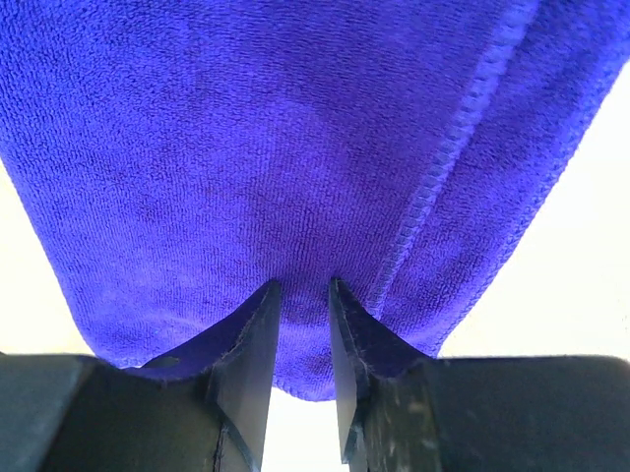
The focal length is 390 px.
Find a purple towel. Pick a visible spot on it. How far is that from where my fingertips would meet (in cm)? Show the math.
Where the fingertips would meet: pixel (303, 289), depth ~ 14.9 cm
Purple towel: pixel (200, 149), depth ~ 11.5 cm
Ahead = object depth - fingertip depth = 11.5 - 14.9 = -3.4 cm
Right of the fingertips ~ -2.9 cm
Down from the fingertips ~ -4.6 cm
Total distance = sqrt(ahead**2 + right**2 + down**2) = sqrt((-3.4)**2 + (-2.9)**2 + (-4.6)**2) = 6.4 cm
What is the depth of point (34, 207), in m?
0.14
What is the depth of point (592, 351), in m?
0.15
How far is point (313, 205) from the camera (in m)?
0.12
